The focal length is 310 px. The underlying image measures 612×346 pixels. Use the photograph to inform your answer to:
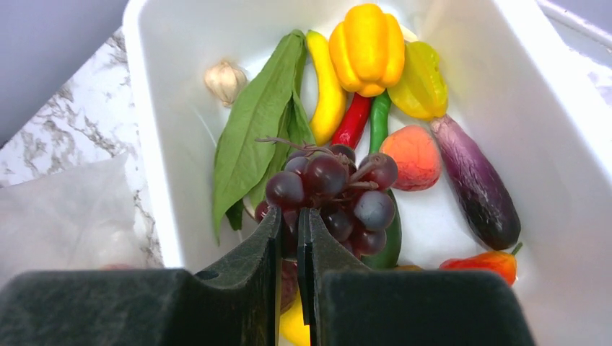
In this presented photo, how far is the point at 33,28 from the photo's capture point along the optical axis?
46.2cm

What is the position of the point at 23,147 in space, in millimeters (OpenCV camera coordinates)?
(-452, -44, 491)

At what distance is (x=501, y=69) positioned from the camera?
24.4 centimetres

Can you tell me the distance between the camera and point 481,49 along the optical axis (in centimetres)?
25.8

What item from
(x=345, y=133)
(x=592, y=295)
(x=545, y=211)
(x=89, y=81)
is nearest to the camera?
(x=592, y=295)

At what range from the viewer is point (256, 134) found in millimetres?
329

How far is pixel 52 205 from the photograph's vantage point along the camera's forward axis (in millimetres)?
452

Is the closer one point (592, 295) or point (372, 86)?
point (592, 295)

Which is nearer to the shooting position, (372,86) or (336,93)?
(372,86)

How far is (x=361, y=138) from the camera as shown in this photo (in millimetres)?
368

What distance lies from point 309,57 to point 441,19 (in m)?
0.162

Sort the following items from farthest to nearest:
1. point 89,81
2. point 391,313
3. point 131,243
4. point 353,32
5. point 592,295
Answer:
point 89,81
point 131,243
point 353,32
point 592,295
point 391,313

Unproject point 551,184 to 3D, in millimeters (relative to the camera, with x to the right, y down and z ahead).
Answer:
(186, 7, 236)

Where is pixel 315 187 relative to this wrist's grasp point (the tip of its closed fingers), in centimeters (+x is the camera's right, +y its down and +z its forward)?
(1.0, -1.3, 0.1)

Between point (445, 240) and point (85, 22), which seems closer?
point (445, 240)

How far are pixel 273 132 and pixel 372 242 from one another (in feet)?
0.653

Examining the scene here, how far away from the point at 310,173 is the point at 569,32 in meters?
0.390

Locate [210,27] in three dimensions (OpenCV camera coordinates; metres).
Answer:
(-0.113, -0.171, 0.359)

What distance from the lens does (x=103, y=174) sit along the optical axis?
445mm

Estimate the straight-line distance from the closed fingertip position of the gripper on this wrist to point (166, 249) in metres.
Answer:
0.138

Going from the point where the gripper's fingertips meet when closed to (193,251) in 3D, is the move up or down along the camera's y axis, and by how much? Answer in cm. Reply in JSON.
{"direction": "down", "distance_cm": 4.3}

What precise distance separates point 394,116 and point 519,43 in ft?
0.523

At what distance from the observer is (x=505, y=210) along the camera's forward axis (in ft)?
0.942

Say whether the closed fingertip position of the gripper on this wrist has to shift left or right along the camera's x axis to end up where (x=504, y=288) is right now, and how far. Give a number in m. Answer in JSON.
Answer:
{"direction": "right", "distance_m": 0.028}

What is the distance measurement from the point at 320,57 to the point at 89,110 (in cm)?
37.1

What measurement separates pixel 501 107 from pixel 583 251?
12.5 centimetres

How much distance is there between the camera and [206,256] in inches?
10.56
